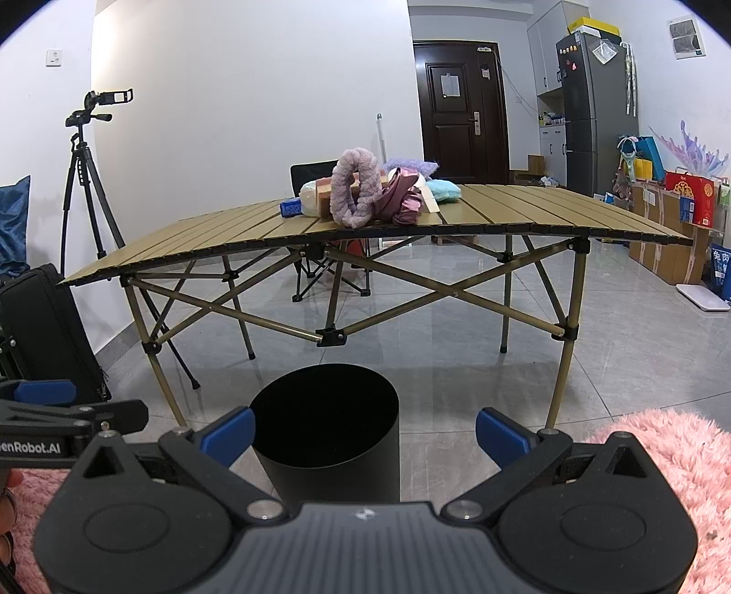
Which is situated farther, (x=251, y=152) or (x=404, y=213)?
(x=251, y=152)

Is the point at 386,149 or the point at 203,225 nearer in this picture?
the point at 203,225

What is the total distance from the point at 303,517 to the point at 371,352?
3.326 ft

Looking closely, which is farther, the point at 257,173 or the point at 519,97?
the point at 519,97

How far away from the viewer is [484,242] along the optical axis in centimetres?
205.5

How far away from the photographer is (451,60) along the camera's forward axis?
123.00 inches

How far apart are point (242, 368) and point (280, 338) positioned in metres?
0.196

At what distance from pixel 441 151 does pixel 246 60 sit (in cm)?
278.5

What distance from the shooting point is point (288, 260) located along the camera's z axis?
50.3 cm

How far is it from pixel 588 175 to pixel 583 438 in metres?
2.559

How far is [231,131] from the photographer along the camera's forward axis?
1.822 meters

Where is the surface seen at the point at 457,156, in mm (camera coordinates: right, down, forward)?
(1116, -2175, 3736)

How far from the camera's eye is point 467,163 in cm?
376.4

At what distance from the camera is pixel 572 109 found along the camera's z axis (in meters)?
2.121

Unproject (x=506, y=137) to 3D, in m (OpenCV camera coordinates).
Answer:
(1.742, -2.439, 3.518)

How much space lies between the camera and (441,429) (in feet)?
2.473

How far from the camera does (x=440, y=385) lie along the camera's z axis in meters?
0.892

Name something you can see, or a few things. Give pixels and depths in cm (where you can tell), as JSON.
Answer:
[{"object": "black round bin", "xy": [325, 430], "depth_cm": 59.7}, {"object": "folding slatted table", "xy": [526, 210]}, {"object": "black case", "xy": [45, 334]}, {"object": "pink fluffy ring", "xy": [357, 194]}]
